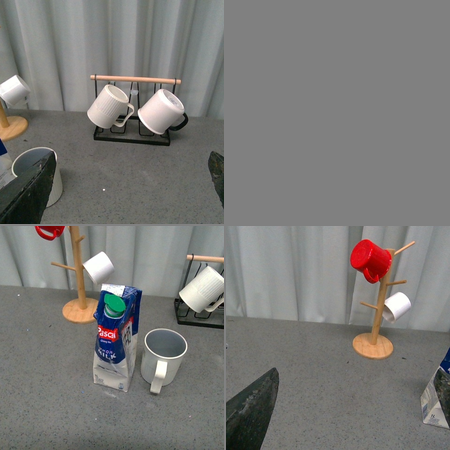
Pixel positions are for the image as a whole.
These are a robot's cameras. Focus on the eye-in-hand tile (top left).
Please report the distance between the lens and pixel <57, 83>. About 66.5 centimeters
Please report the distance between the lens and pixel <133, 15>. About 52.9 centimeters
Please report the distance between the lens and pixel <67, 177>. About 43.8 centimeters
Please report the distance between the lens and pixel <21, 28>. About 54.8 centimeters
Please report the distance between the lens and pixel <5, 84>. About 53.2 centimeters
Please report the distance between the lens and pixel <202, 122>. About 64.3 centimeters
